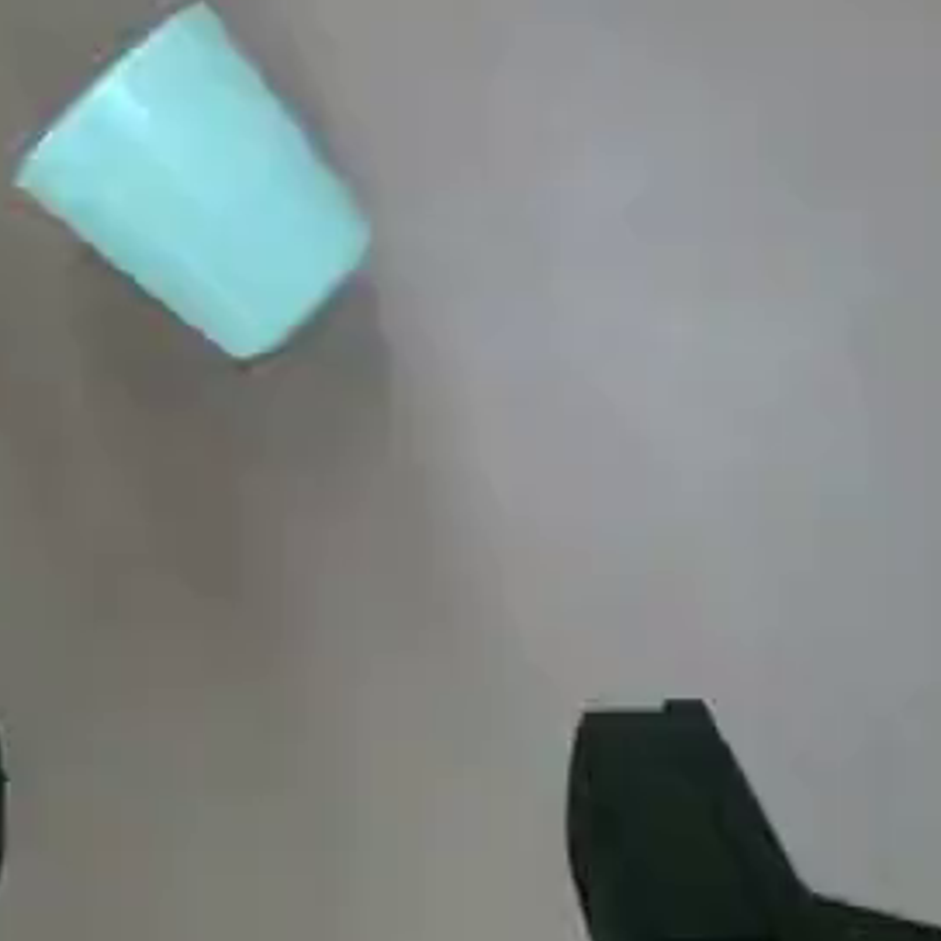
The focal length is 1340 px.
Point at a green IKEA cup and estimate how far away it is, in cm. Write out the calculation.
Position in the image: (174, 167)
Edge pixels: (96, 79), (319, 302)
Size in the image = sqrt((319 - 96)**2 + (302 - 79)**2) = 315 px
Real size ~ 8.5 cm
Distance from the camera = focal length * real size / size in the image = 1340 * 8.5 / 315 = 36.2 cm
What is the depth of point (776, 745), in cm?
41.7
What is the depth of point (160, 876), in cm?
43.0
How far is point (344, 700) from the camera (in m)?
0.42
